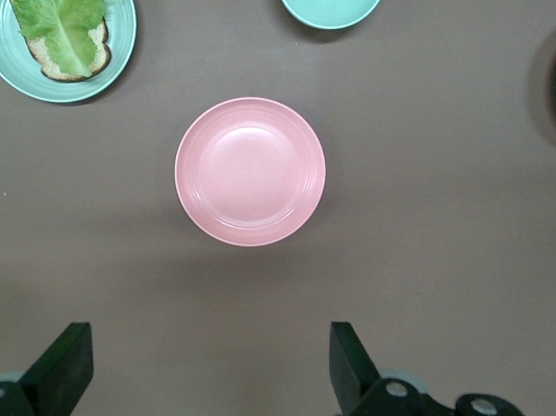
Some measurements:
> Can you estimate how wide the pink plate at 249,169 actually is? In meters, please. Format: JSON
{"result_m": 0.198}
